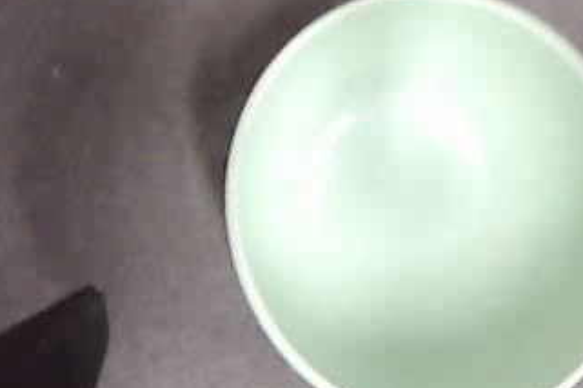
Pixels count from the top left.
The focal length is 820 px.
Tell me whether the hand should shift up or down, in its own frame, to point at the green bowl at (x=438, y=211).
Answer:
down
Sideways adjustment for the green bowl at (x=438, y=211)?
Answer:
0.008 m right
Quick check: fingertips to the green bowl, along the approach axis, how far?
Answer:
~0.165 m
